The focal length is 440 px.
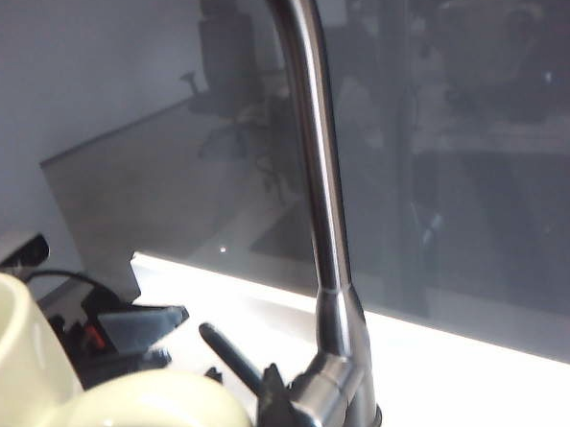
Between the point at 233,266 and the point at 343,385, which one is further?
the point at 233,266

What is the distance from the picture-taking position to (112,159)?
516 mm

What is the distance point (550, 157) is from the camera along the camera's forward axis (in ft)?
0.889

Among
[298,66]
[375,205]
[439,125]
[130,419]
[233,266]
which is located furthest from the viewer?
[233,266]

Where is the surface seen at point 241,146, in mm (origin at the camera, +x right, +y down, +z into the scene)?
(-40, -62, 400)

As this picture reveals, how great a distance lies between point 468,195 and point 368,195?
0.076 meters

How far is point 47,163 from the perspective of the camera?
596mm

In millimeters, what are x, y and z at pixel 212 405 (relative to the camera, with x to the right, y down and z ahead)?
(-14, 36, 83)

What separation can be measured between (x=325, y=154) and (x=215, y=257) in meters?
0.272

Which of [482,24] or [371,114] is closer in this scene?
[482,24]

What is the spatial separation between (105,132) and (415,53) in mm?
360

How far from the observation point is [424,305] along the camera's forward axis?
376 millimetres

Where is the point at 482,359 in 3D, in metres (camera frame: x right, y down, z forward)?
(0.158, 0.117, 0.350)

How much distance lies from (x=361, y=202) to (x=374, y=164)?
3.8cm

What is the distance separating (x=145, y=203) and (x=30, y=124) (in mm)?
200

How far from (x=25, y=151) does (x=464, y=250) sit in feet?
1.903

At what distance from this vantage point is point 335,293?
0.309m

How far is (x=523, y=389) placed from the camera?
336mm

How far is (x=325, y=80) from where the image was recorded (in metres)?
0.247

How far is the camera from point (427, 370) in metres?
0.384

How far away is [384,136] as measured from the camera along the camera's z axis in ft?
1.054

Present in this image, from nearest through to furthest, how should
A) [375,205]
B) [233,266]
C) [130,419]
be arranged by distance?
[130,419] → [375,205] → [233,266]

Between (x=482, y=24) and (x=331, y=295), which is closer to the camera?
(x=482, y=24)
